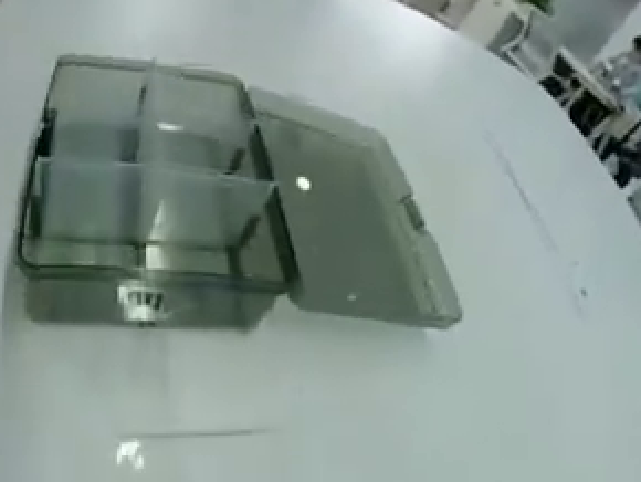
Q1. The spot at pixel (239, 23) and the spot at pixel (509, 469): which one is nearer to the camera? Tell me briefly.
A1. The spot at pixel (509, 469).

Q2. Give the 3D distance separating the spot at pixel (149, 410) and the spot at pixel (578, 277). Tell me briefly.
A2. Around 488 mm, point to point.

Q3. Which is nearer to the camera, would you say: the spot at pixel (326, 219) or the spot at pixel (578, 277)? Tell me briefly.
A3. Pretty sure it's the spot at pixel (326, 219).

